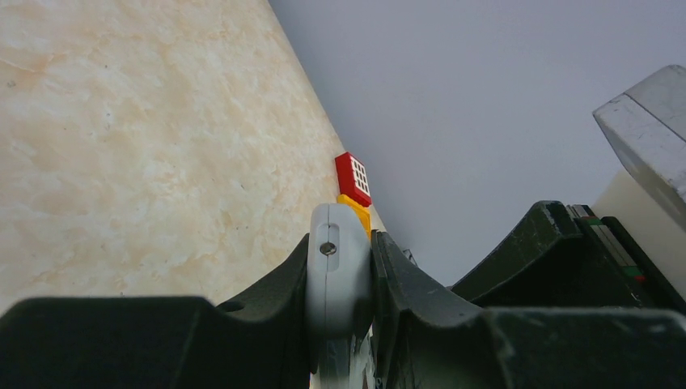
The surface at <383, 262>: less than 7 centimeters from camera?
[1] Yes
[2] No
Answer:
[2]
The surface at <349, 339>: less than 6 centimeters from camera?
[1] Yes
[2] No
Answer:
[2]
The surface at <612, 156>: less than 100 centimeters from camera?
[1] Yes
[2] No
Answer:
[1]
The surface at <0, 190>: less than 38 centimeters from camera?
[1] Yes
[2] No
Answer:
[1]
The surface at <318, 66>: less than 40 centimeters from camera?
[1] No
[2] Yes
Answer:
[1]
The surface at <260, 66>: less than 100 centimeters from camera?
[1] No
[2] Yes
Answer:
[2]
